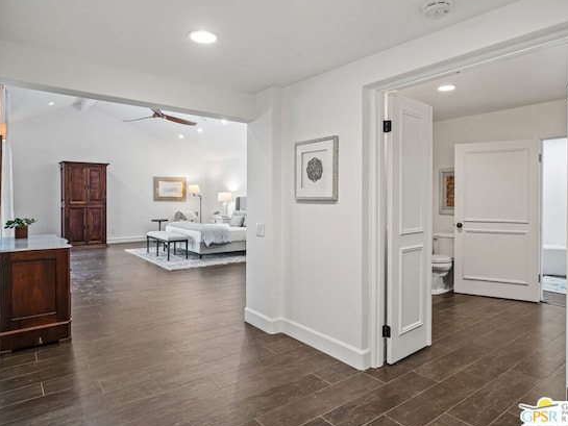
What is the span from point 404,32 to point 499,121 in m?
3.30

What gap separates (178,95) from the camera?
3.16m

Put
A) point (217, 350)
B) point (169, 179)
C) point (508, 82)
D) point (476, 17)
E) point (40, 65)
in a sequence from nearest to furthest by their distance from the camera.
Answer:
point (476, 17) < point (40, 65) < point (217, 350) < point (508, 82) < point (169, 179)

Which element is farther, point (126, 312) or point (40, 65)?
point (126, 312)

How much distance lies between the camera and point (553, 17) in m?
1.80

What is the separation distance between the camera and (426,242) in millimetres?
3191

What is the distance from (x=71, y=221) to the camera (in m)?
9.02

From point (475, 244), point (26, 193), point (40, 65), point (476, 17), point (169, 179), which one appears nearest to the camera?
point (476, 17)

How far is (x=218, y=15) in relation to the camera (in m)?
2.07

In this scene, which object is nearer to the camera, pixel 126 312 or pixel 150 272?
pixel 126 312

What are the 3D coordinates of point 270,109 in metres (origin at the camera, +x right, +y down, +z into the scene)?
(-0.13, -0.96, 3.43)

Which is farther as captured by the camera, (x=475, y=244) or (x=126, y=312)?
(x=475, y=244)

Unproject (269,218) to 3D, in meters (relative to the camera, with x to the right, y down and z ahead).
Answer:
(-0.14, 0.05, 3.50)

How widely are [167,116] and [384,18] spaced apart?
5.69m

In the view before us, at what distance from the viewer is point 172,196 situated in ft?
37.1

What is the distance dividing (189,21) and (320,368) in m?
2.50

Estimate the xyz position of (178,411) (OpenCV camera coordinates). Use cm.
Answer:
(-62, 118, 220)

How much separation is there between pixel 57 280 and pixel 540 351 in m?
4.11

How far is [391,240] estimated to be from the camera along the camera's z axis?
2.83m

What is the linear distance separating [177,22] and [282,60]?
34.5 inches

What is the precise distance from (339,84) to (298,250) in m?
1.45

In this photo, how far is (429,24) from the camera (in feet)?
7.18

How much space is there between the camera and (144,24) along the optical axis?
7.13ft
